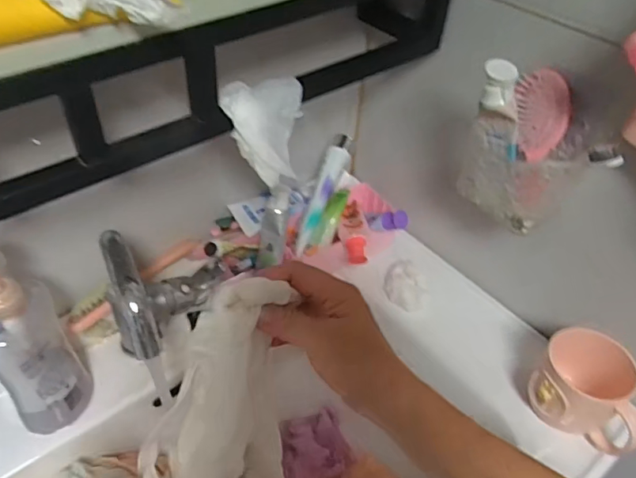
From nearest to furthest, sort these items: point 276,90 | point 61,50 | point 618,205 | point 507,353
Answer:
1. point 61,50
2. point 276,90
3. point 618,205
4. point 507,353

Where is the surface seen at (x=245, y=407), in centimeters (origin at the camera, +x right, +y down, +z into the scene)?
(-5.2, 12.0, 36.4)

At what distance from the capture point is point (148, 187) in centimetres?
62.2

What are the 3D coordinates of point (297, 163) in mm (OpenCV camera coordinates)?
(-30, -110, 751)

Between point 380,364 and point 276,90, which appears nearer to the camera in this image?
point 380,364

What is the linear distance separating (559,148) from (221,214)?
1.337ft

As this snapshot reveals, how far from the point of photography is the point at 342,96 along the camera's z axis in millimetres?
713

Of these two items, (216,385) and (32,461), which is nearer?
(216,385)

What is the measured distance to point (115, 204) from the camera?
1.974 feet

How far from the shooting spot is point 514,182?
19.44 inches

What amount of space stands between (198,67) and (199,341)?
21.7cm

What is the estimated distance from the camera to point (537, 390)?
0.544 metres

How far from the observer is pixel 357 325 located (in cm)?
33.5

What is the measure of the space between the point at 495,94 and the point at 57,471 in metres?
0.577

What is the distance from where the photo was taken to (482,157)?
1.686ft

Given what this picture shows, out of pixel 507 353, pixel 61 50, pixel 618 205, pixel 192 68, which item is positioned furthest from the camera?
pixel 507 353

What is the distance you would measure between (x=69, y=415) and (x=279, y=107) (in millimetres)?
397

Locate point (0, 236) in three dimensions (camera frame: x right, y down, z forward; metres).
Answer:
(-0.318, -0.003, 0.504)

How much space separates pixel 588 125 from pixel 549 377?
0.248m

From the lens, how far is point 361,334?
33.5cm

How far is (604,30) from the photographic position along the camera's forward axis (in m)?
0.428

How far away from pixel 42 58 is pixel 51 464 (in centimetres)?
43.0

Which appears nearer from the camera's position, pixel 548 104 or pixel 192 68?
pixel 192 68
